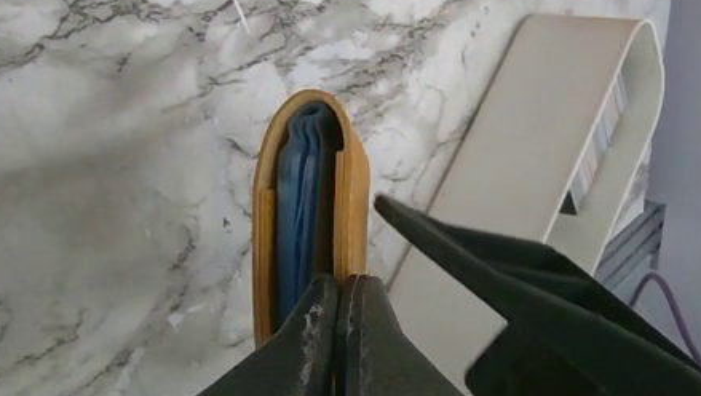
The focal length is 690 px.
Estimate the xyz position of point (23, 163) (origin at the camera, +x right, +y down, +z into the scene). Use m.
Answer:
(-0.107, -0.011, 0.232)

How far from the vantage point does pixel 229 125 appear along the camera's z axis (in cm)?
29.5

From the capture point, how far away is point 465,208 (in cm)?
41.2

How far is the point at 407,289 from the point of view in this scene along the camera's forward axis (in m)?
0.405

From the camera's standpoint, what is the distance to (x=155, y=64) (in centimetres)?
26.1

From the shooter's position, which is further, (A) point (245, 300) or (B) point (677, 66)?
(B) point (677, 66)

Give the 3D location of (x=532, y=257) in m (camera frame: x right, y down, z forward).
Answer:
(0.065, 0.021, 0.242)

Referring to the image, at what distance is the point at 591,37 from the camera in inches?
16.62

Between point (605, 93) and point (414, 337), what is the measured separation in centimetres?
18.0

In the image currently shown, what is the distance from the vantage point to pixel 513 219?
1.279ft

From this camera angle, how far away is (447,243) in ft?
0.671

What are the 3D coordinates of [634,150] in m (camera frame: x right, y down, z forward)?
(0.201, -0.033, 0.478)

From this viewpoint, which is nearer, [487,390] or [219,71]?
[487,390]

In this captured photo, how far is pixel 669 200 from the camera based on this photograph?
0.803 m

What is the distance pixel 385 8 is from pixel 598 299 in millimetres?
195

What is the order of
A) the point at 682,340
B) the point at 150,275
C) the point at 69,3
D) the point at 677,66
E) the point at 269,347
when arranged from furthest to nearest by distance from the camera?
1. the point at 682,340
2. the point at 677,66
3. the point at 150,275
4. the point at 69,3
5. the point at 269,347

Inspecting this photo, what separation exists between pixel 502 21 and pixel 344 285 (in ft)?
1.148

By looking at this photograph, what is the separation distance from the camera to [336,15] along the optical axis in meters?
0.328

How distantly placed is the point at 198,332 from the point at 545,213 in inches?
7.74

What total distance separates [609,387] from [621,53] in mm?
272

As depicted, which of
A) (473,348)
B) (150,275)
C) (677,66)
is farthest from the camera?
(677,66)

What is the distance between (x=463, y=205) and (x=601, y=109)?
97 millimetres
